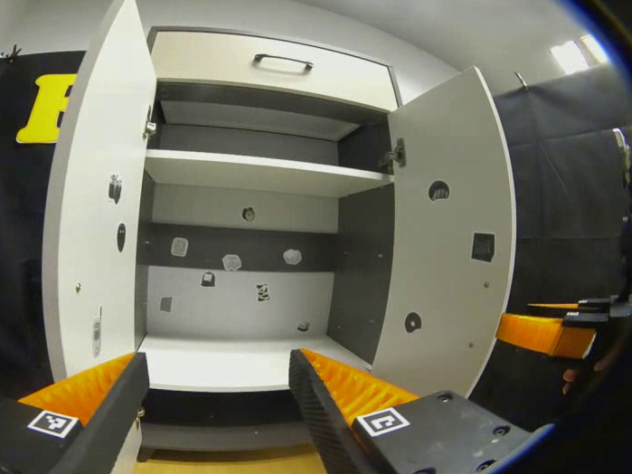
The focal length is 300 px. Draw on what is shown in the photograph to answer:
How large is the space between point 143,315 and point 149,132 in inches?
18.35

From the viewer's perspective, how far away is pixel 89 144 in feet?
0.58

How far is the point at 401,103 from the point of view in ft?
1.89

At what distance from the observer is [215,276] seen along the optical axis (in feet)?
2.31

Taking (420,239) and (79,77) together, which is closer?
(79,77)

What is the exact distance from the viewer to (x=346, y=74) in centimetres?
53.5

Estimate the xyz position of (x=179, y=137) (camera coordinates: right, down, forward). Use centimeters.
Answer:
(-33.9, -29.9, 64.7)

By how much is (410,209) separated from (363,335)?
33.9 cm

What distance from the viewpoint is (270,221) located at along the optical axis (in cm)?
75.8

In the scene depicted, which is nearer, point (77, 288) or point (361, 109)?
point (77, 288)

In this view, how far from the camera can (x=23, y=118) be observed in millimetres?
467

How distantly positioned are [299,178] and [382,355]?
0.44 meters

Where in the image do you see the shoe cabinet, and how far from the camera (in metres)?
(263, 361), 0.597 metres

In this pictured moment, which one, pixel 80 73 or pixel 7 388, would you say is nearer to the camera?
pixel 80 73

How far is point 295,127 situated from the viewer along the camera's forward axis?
2.321ft

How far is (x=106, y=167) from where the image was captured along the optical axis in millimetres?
227

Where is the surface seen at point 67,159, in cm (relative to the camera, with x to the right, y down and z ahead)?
(-17.4, -6.4, 14.3)

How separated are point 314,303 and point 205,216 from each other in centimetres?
41.1
